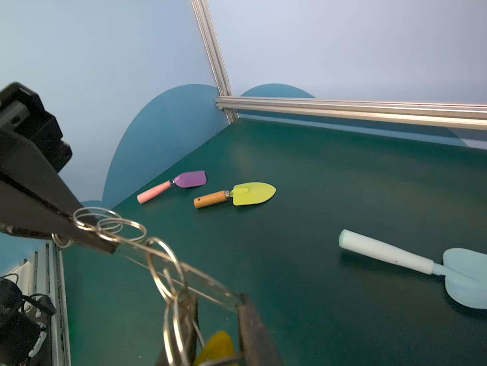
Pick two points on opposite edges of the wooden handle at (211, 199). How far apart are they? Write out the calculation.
Actual size ~ 8.0 cm
Endpoints: (193, 204), (226, 195)
Size in the image = sqrt((226 - 193)**2 + (204 - 195)**2) = 34 px
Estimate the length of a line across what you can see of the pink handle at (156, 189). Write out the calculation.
Actual size ~ 10.3 cm
Endpoints: (137, 200), (170, 183)
Size in the image = sqrt((170 - 137)**2 + (200 - 183)**2) = 37 px
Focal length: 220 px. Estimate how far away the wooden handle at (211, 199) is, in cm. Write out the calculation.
Depth = focal length * actual size / size in the image = 220 * 8.0 / 34 = 51.8 cm
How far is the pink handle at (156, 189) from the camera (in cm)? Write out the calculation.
Depth = focal length * actual size / size in the image = 220 * 10.3 / 37 = 61.2 cm
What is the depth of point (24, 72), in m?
0.535
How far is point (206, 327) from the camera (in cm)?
32.3
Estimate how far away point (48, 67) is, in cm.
55.8
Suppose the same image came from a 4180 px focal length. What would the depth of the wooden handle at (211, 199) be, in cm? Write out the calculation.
Depth = focal length * actual size / size in the image = 4180 * 8.0 / 34 = 983.5 cm
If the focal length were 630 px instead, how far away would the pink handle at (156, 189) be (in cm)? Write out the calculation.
Depth = focal length * actual size / size in the image = 630 * 10.3 / 37 = 175.4 cm
